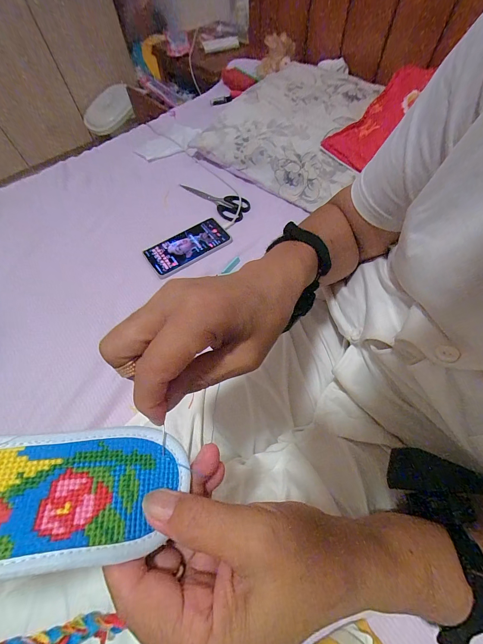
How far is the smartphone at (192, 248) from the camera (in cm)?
55.1
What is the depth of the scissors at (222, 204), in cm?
63.4
